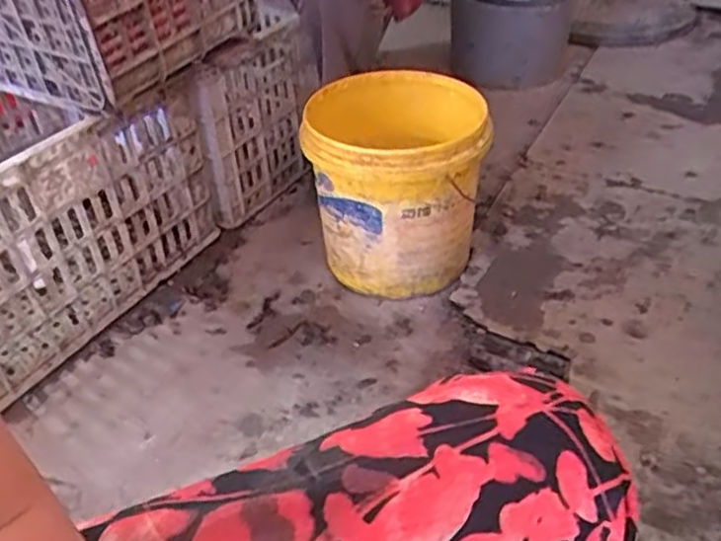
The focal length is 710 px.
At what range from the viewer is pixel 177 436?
0.900 m

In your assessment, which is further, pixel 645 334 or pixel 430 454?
pixel 645 334

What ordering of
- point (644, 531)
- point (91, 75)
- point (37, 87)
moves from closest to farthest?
point (644, 531) < point (91, 75) < point (37, 87)

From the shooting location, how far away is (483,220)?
128.9 centimetres

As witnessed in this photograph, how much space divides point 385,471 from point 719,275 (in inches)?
36.23

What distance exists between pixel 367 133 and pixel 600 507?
37.21 inches

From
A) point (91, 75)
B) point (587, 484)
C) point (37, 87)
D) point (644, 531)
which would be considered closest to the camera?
point (587, 484)

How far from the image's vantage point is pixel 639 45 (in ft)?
4.954

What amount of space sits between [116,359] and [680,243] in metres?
0.888

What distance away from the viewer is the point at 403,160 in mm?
929

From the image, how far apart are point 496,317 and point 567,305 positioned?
10.6 centimetres

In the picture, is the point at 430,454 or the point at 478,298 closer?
the point at 430,454

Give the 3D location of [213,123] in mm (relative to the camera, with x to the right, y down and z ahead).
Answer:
(-246, -246, 1183)

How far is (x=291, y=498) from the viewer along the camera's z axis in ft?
0.983

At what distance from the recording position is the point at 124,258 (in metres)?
1.078

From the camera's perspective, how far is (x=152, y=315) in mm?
1108

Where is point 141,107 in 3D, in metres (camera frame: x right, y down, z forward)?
(-0.318, -0.238, 1.028)

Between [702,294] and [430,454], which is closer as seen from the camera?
[430,454]

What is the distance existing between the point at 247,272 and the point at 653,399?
2.138 ft

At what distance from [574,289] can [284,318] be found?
1.460 feet

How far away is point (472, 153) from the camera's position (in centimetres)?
100.7

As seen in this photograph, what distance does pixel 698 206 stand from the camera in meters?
1.196

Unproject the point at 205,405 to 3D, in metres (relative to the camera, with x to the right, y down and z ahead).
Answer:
(-0.206, 0.180, 0.943)
